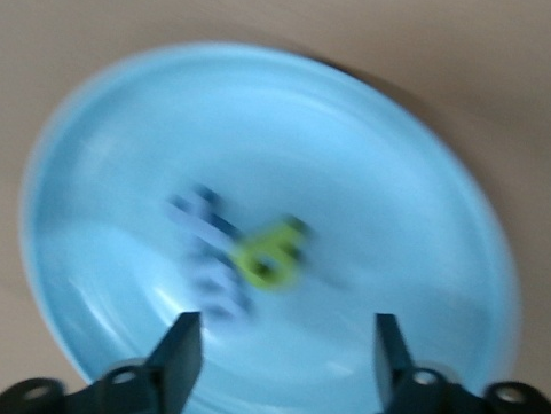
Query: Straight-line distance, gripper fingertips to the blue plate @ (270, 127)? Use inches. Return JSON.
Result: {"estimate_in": 3.3}
